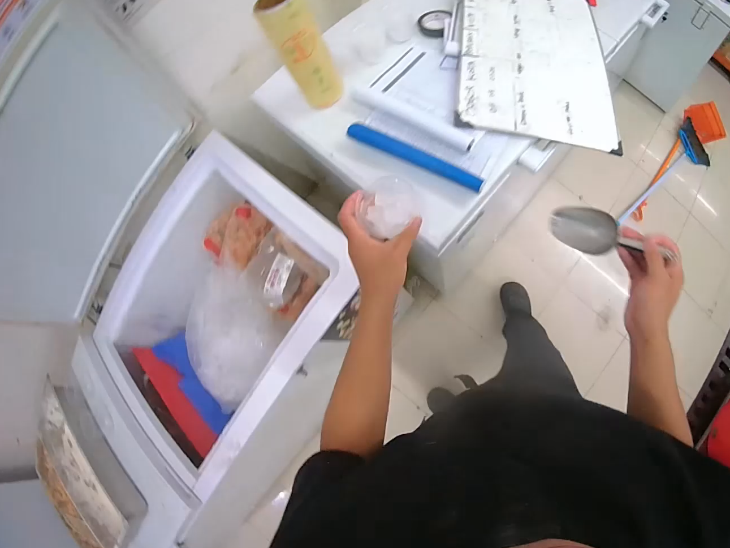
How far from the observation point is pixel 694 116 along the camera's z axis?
1.118m

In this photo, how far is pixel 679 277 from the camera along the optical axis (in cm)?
29.8

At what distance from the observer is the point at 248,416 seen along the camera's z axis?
2.434 feet

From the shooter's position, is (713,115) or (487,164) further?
(713,115)

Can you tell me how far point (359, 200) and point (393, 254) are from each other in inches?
3.73

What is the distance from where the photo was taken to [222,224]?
107.9 centimetres

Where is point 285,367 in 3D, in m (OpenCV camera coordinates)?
(-0.183, 0.206, 0.743)

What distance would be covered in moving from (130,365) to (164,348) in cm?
18.6

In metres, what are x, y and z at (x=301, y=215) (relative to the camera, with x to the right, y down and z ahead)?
(-0.151, -0.134, 0.800)

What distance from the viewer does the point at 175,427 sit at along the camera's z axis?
0.859m

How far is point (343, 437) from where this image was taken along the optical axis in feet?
1.364

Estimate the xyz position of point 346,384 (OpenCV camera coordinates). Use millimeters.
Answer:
(-27, 143, 437)

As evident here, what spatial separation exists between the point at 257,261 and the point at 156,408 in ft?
1.882

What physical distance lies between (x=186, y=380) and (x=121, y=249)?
0.516 m

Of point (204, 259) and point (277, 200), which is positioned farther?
point (204, 259)

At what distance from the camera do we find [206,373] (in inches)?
41.82

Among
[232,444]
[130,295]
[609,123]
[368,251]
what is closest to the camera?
[368,251]

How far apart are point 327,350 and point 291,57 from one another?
0.615 meters

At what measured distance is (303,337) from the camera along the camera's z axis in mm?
744

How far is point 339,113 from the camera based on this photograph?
724 mm

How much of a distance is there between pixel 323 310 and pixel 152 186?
684 mm

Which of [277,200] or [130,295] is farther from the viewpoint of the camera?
[130,295]

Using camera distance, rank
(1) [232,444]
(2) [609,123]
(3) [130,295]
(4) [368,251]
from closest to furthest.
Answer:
(4) [368,251] < (2) [609,123] < (1) [232,444] < (3) [130,295]
